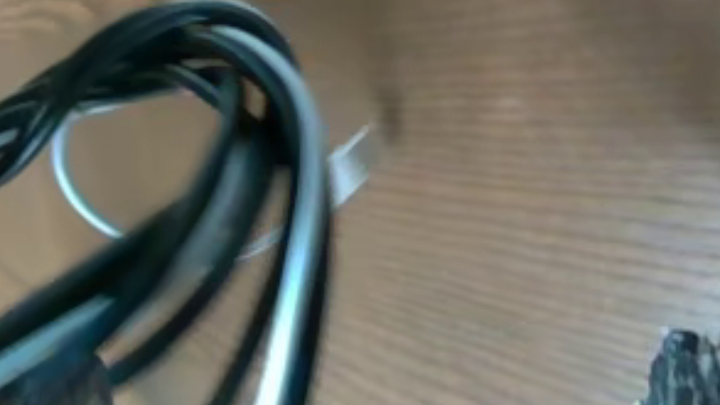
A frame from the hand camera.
Find the distance between pixel (610, 33) and the camera. Use a full sentence.

Pixel (610, 33) is at a depth of 186 mm.

Find the distance between pixel (57, 182) and the camera. Use a full sentence.

Pixel (57, 182) is at a depth of 537 mm.

Find the distance between pixel (431, 89) and the camera. Use a full sentence.

Pixel (431, 89) is at a depth of 238 mm.

Find the distance between pixel (613, 65) and the camera. Use a full sentence.

Pixel (613, 65) is at a depth of 188 mm.

Find the distance between pixel (460, 158) and the camera. Use a full sentence.

Pixel (460, 158) is at a depth of 235 mm.

Find the distance between pixel (421, 354) and the camera. Use a full sentence.

Pixel (421, 354) is at a depth of 271 mm.

What's the depth of pixel (436, 116) in this frame? Use a full sentence.

Pixel (436, 116) lies at roughly 239 mm from the camera.

